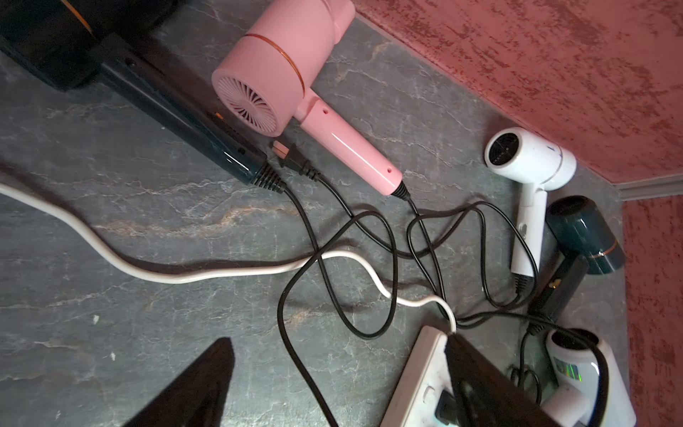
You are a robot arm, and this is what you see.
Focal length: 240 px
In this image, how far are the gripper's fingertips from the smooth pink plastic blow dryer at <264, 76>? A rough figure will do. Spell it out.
eighteen centimetres
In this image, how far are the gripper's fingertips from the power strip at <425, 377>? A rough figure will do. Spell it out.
twenty-two centimetres
